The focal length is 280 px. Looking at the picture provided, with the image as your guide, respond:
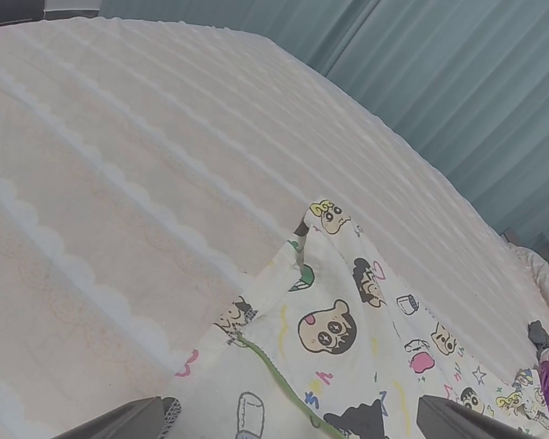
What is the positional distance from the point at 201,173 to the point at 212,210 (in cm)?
4.8

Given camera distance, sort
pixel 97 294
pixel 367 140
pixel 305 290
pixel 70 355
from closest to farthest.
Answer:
pixel 70 355, pixel 97 294, pixel 305 290, pixel 367 140

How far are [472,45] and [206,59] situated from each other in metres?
1.23

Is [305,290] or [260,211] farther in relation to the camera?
[260,211]

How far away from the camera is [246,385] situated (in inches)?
5.62

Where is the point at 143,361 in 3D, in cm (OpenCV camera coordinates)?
(-7.0, 7.3, 12.8)

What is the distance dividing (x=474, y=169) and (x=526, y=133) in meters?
0.33

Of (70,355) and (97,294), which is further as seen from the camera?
(97,294)

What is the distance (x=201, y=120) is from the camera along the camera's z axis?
0.34 meters

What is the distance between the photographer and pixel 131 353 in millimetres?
127

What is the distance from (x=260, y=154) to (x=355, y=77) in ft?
3.92

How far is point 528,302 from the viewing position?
0.65 meters

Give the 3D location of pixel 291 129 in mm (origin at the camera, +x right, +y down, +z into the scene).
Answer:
(28, -150, 461)

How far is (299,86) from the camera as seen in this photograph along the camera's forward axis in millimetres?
720

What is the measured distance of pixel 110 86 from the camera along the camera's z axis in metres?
0.29

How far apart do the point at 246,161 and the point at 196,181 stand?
0.08 m

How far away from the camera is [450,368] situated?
0.805 feet

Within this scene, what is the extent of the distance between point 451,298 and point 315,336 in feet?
0.95

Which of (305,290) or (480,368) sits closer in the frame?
(305,290)

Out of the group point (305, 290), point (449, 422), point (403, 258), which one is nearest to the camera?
point (449, 422)

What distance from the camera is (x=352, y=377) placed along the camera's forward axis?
0.570 feet

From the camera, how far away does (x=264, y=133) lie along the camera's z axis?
39.4 centimetres

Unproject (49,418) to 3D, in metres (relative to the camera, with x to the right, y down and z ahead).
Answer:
(-0.105, 0.084, 0.085)
